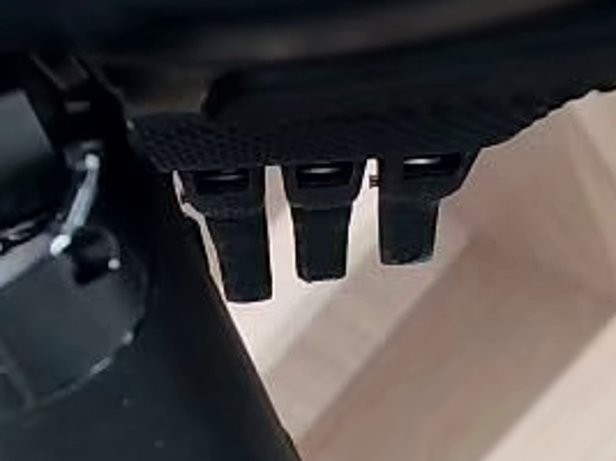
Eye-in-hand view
depth to point (x=241, y=137) (inches): 2.7
point (x=63, y=381) depth estimate (inches): 2.2
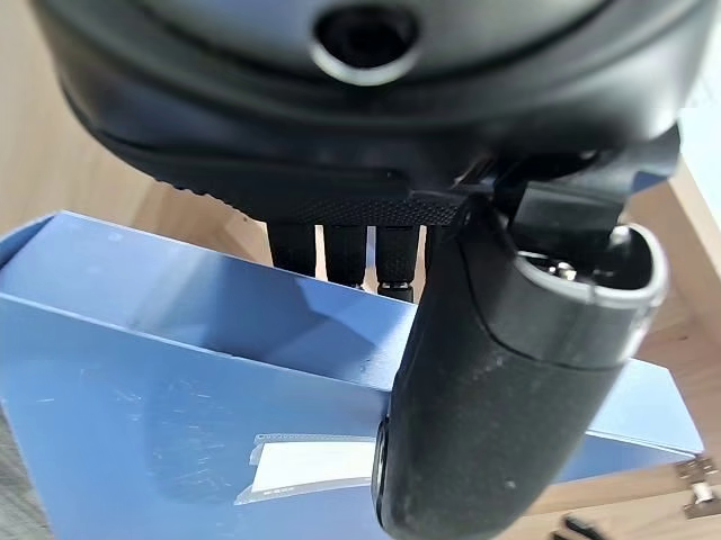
depth to point (x=45, y=369) (inches): 4.3
point (x=679, y=188) depth estimate (inches): 12.3
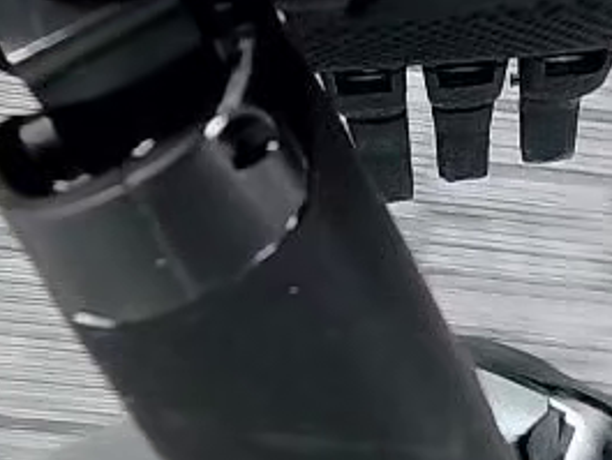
depth to point (x=255, y=354) (inches): 2.9
point (x=474, y=216) depth estimate (inches): 23.2
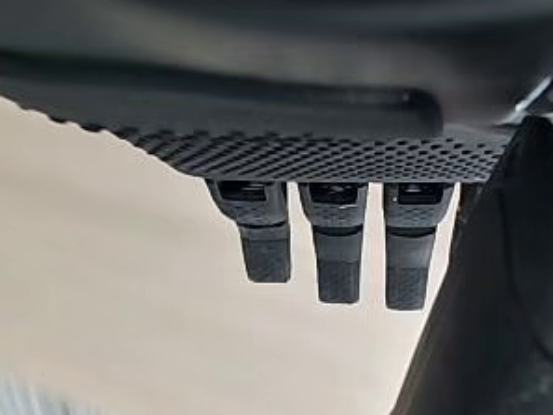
depth to point (x=88, y=107) (inches): 2.8
point (x=60, y=41) depth estimate (inches): 2.5
